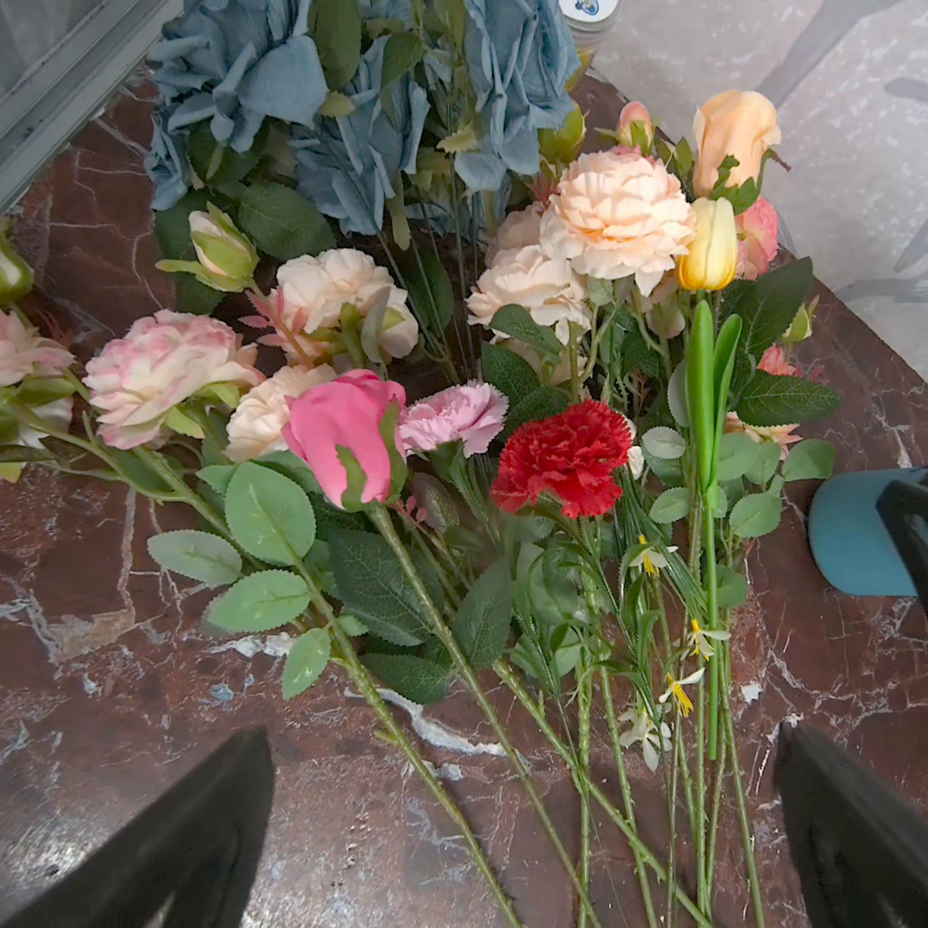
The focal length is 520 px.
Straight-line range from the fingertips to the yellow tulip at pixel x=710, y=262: 10 in.
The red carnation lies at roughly 10 in from the camera.
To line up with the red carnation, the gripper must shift right.
